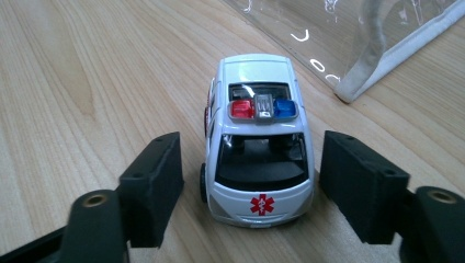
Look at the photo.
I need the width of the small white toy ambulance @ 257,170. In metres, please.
0.03
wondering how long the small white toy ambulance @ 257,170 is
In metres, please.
0.07
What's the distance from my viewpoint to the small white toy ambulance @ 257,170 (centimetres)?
9
